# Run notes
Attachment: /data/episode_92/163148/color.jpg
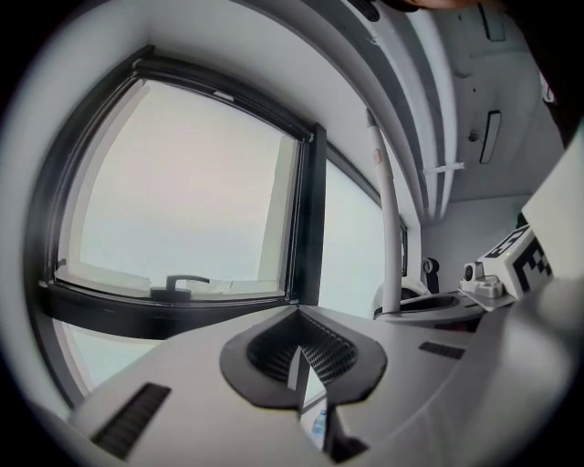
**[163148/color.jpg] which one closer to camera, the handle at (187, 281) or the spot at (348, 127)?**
the handle at (187, 281)

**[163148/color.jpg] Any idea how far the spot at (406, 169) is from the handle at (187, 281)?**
about 1779 mm

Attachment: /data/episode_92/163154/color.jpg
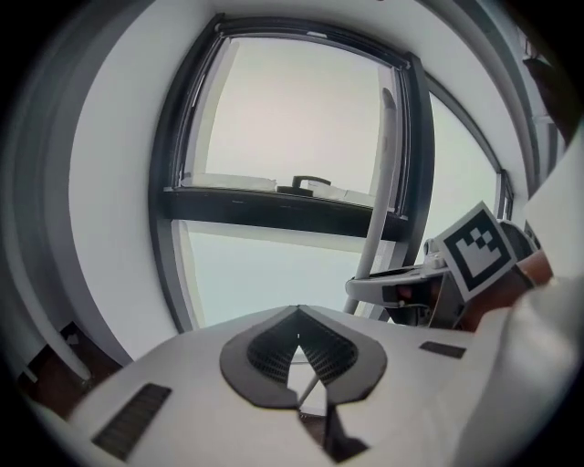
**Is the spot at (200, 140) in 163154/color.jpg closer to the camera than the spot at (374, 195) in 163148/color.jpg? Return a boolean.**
true

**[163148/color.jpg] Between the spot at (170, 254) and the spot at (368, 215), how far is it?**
about 1328 mm

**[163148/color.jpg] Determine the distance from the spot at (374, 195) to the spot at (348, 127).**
about 788 mm

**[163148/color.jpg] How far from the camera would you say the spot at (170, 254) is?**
about 321 mm

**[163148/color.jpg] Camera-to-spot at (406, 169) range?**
about 1052 mm

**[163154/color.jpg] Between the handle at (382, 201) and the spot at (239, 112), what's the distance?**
about 534 mm

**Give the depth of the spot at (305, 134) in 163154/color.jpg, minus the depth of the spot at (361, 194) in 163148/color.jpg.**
-667 mm

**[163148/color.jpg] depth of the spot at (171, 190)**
about 325 mm

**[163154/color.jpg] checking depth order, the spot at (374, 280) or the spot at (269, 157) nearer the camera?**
the spot at (374, 280)

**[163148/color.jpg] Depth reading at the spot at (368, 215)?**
about 1135 mm

